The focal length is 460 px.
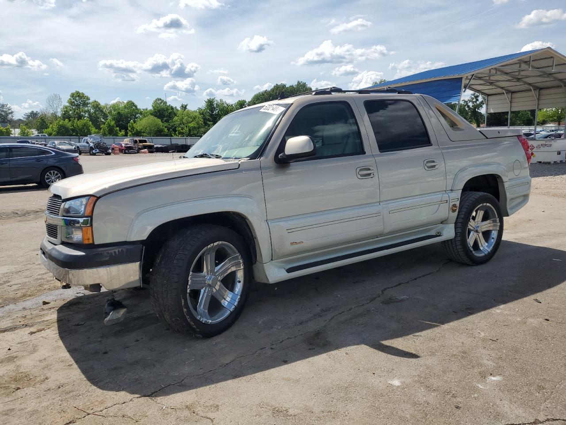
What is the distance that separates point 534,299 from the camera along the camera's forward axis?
4.31 meters

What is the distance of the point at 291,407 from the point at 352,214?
1997 mm

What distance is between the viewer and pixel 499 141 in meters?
5.46

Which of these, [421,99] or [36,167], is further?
[36,167]

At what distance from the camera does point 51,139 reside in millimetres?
59500

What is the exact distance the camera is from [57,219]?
11.7 feet

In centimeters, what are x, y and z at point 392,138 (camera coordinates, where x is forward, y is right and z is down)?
(471, 112, -75)

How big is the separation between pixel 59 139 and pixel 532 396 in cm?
6932

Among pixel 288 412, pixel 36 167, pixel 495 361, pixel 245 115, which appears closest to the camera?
pixel 288 412

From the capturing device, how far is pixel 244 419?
263cm

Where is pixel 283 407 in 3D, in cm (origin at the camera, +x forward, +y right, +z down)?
(273, 0, 115)

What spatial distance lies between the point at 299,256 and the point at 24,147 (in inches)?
521

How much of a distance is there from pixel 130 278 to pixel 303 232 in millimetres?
1464

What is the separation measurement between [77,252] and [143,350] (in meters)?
0.90

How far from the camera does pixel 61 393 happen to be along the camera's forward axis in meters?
2.96

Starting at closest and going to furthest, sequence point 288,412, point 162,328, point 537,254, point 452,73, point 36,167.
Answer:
point 288,412, point 162,328, point 537,254, point 36,167, point 452,73

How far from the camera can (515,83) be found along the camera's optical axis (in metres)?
26.0

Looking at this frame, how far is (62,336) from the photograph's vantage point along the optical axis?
3.86m

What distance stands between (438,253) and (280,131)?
311 centimetres

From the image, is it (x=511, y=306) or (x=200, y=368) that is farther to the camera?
(x=511, y=306)

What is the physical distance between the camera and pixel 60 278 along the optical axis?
11.3 ft

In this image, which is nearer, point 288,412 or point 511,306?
point 288,412

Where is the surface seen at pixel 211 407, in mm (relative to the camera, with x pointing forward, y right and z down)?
(2754, -424, 1155)
